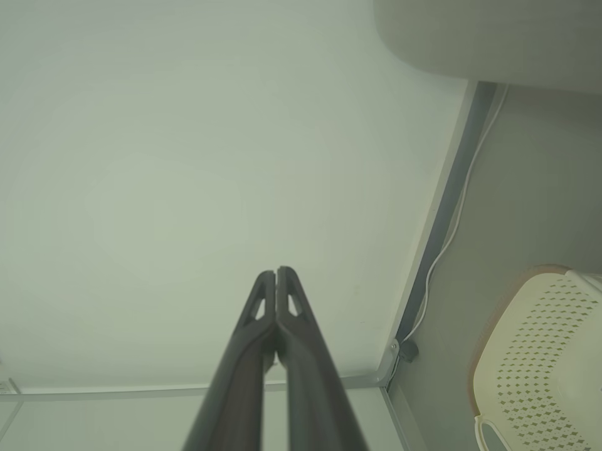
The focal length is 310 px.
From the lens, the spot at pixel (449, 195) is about 81 cm away.
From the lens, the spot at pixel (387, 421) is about 96 cm away.
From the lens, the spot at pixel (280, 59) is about 62 cm away.
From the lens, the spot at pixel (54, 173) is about 62 cm away.
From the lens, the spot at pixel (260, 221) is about 76 cm away.
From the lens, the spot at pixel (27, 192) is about 63 cm away.
